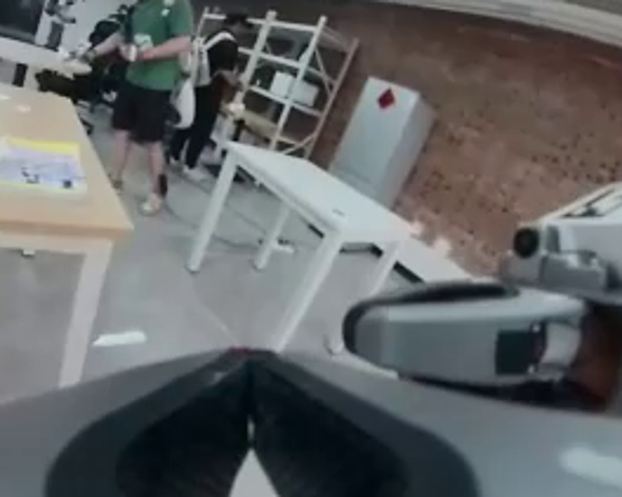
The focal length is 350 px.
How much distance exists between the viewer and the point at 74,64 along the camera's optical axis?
182.9 cm

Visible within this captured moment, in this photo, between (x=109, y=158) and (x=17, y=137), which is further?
(x=109, y=158)

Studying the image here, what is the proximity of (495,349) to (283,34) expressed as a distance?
4.854 m

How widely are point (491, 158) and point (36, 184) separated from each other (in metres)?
3.261

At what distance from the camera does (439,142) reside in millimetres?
3247

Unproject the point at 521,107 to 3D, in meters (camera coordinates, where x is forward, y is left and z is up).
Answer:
(2.749, -1.835, 1.118)

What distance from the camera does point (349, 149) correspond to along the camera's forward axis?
3.144 meters

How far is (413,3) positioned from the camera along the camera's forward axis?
3.114 meters

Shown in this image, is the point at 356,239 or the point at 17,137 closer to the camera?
the point at 17,137

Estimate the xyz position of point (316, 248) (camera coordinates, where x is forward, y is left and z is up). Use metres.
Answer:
(3.151, -0.054, -0.002)

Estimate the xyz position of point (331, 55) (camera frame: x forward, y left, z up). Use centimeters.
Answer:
(396.6, -31.2, 233.1)

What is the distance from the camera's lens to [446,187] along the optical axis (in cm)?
323.1

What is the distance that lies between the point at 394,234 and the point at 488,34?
264.1 cm

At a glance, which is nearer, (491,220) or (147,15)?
(147,15)

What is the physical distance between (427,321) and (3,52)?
8.137 ft

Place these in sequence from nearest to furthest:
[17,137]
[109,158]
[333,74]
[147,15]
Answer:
[17,137]
[147,15]
[109,158]
[333,74]

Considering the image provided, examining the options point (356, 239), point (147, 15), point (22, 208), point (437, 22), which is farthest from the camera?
point (437, 22)

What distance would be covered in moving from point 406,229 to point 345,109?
2.751 m

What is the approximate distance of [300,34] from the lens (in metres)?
3.703

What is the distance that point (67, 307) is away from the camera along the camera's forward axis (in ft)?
4.087

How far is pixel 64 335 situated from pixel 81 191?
0.848 metres

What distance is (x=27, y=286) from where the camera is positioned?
1.200m

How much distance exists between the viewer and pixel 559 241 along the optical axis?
0.188 metres
